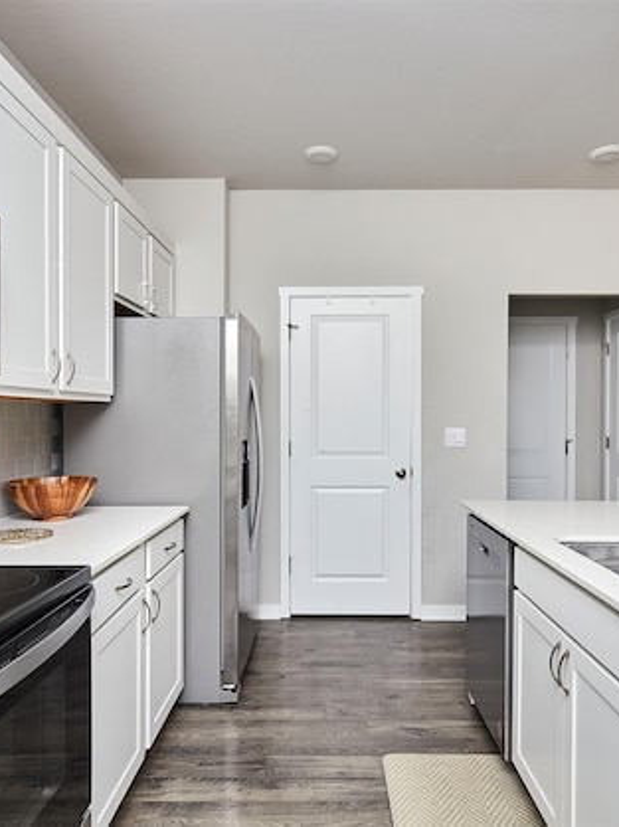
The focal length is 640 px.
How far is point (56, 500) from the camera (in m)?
2.397
